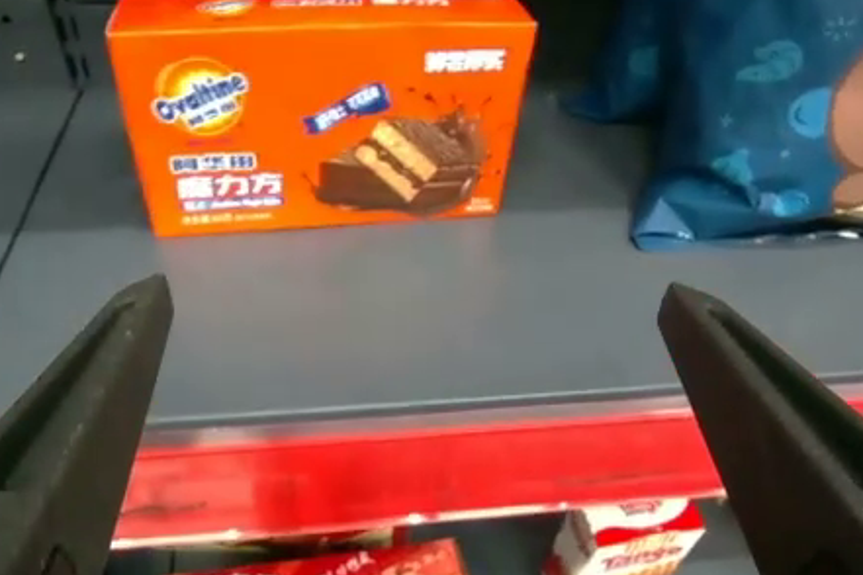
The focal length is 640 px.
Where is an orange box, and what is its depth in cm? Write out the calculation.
Location: (317, 104)
Opposite edges: (120, 101), (521, 101)
Span in the image = 521 - 120 = 401 px
Actual span: about 17.8 cm
Distance from the camera = focal length * actual span / span in the image = 640 * 17.8 / 401 = 28.4 cm
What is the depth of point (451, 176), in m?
0.323
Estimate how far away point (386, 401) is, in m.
0.253
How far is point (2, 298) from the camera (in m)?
0.287
